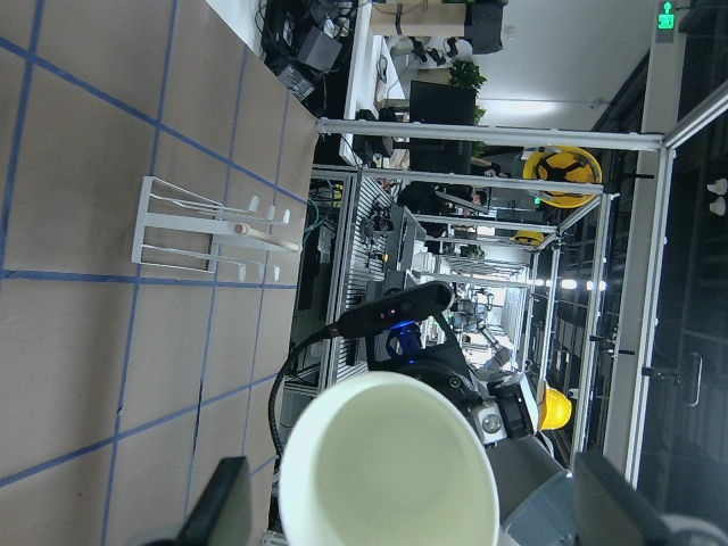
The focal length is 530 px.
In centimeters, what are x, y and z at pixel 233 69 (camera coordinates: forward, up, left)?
(100.1, 38.5, 25.7)

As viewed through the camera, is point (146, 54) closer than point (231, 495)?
No

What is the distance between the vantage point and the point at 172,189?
86.1 centimetres

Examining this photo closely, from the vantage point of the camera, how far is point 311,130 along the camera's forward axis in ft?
4.49

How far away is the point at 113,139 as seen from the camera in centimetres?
72.0

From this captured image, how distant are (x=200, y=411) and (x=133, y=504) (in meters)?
0.21

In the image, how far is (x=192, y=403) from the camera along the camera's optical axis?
0.99 metres

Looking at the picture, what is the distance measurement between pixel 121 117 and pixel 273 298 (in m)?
0.59

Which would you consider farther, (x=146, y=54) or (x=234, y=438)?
(x=234, y=438)

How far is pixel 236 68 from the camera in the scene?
1.01m

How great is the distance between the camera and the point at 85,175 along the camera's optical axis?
684 mm

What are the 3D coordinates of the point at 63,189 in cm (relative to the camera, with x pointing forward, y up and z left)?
(65.4, 10.3, 38.1)

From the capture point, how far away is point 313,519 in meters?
0.20

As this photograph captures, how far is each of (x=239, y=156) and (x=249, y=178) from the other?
0.195 ft

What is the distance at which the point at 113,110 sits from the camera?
0.72m

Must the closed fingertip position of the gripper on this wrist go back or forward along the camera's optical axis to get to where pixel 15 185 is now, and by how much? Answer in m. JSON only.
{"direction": "forward", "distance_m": 0.429}

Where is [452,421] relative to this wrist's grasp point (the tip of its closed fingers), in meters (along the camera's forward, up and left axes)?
(0.024, 0.006, -0.017)

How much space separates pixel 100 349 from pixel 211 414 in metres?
0.35

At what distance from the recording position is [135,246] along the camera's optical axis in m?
0.79

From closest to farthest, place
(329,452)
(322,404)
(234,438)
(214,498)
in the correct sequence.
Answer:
(214,498)
(322,404)
(329,452)
(234,438)

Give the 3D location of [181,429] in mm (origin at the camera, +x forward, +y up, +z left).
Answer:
(943, -282, 336)

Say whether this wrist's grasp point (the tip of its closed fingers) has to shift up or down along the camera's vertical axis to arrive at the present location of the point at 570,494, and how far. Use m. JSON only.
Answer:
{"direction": "down", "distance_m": 0.116}

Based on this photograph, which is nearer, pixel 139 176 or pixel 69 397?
pixel 69 397

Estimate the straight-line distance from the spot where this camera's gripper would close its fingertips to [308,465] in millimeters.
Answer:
65

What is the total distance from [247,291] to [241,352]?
5.16 inches

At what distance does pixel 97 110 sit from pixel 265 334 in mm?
658

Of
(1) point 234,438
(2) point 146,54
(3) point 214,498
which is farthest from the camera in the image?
(1) point 234,438
